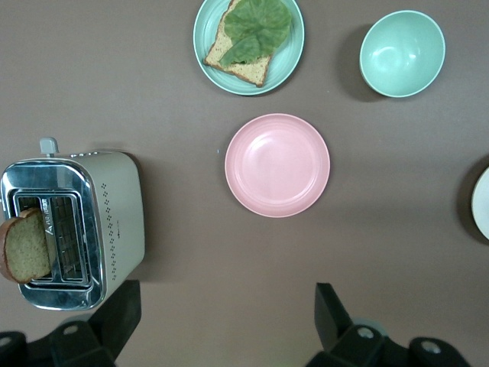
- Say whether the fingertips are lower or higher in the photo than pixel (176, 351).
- Higher.
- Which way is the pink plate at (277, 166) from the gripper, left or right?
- Right.
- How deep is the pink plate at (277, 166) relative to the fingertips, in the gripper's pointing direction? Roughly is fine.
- 43 centimeters.
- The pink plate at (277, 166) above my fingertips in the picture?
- Yes.
